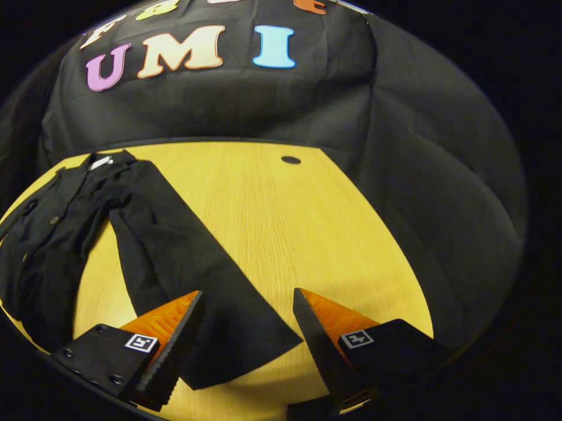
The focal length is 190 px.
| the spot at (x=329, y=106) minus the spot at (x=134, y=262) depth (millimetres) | 522 |
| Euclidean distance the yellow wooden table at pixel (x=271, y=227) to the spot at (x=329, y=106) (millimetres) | 710 |
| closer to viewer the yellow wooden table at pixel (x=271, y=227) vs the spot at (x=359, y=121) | yellow wooden table at pixel (x=271, y=227) |
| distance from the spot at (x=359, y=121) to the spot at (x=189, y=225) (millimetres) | 842 |
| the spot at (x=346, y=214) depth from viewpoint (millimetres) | 346 |
